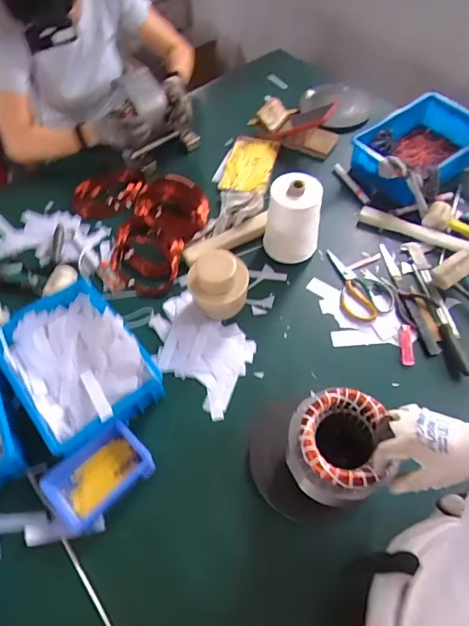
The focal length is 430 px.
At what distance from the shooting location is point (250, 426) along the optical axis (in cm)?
77.5

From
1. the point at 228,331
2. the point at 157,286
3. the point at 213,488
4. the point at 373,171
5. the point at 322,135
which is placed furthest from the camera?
the point at 322,135

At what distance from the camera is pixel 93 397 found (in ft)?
2.32

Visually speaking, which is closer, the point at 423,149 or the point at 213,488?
the point at 213,488

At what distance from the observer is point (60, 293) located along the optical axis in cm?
80.7

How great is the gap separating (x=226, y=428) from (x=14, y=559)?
14.89 inches

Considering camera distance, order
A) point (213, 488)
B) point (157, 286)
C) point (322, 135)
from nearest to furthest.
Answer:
point (213, 488), point (157, 286), point (322, 135)

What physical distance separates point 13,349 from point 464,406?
81.7cm

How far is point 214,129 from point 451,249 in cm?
90.2

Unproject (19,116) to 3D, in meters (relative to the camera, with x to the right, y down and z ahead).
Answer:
(-0.518, -0.475, 1.026)

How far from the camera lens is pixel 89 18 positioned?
1146 mm

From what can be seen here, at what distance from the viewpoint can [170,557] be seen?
70.9 centimetres

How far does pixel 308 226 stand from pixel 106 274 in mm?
440

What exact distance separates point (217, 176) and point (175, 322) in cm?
45.4

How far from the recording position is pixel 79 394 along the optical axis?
0.73 metres

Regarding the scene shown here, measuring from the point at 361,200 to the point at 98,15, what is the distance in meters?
0.86

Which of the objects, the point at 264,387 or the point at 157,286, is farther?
the point at 157,286

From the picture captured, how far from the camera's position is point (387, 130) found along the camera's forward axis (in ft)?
3.50

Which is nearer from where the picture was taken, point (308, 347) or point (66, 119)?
point (308, 347)

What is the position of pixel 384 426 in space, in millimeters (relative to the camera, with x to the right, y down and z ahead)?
(188, 141, 532)

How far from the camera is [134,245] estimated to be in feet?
3.09

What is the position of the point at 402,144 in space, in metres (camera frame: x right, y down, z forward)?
(0.438, -0.438, 1.106)

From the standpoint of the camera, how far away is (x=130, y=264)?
922mm
